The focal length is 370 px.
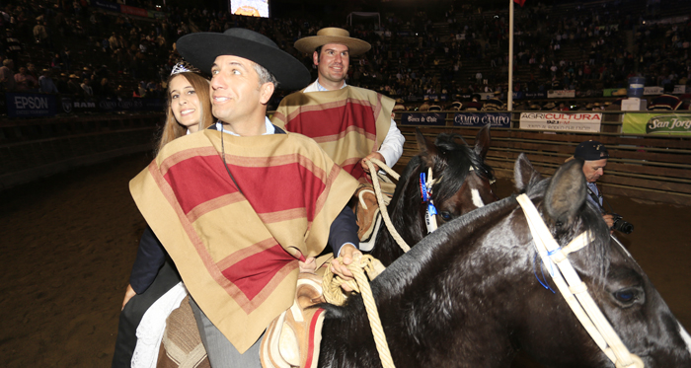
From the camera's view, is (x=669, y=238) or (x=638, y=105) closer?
(x=669, y=238)

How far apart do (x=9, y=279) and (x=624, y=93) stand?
23265mm

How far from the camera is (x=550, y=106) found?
16969mm

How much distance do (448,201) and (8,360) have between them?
425 centimetres

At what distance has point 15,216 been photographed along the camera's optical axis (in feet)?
21.6

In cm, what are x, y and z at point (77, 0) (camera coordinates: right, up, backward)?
(-1359, 931, -1855)

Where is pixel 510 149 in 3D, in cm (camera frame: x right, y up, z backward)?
(467, 97, -1032)

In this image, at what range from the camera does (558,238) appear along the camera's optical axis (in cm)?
105

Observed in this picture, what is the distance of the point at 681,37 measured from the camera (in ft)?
73.4

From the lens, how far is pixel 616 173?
322 inches

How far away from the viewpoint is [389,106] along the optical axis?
11.5ft

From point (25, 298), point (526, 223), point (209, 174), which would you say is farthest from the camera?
point (25, 298)

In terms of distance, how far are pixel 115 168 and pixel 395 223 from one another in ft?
36.0

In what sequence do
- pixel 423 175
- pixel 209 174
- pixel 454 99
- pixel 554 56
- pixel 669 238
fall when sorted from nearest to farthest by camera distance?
pixel 209 174, pixel 423 175, pixel 669 238, pixel 454 99, pixel 554 56

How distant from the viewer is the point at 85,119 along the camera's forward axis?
11664 millimetres

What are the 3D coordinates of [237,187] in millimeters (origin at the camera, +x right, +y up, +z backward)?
(-440, -16, -1487)

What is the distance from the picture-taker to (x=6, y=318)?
4.01 metres

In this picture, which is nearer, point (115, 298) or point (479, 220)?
point (479, 220)

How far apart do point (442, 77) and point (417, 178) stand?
2812 centimetres

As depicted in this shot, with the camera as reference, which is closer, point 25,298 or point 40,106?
point 25,298

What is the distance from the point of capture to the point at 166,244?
1416 mm

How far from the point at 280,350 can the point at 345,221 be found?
0.63 meters

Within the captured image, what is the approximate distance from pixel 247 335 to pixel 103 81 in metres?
15.8
